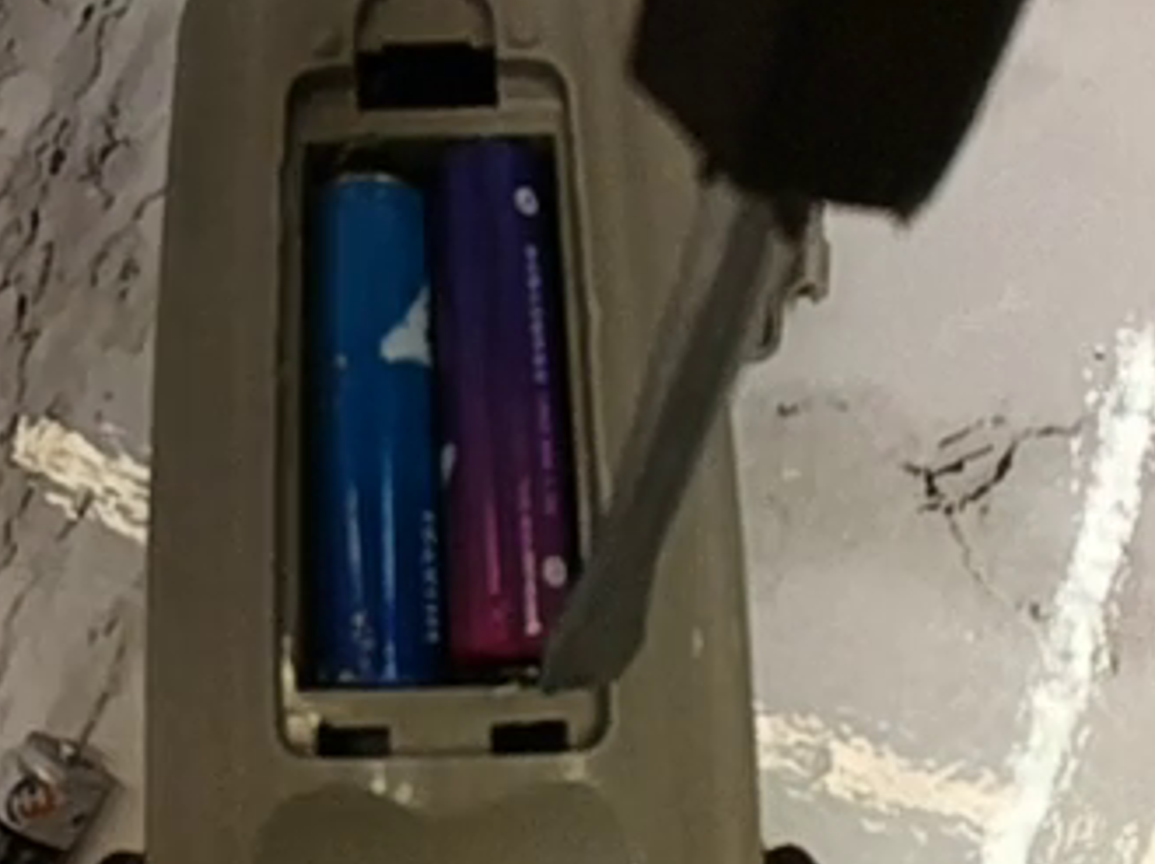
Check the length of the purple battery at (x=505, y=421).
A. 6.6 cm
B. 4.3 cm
B
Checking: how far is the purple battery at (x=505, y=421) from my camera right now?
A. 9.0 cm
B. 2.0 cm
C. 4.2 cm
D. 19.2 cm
A
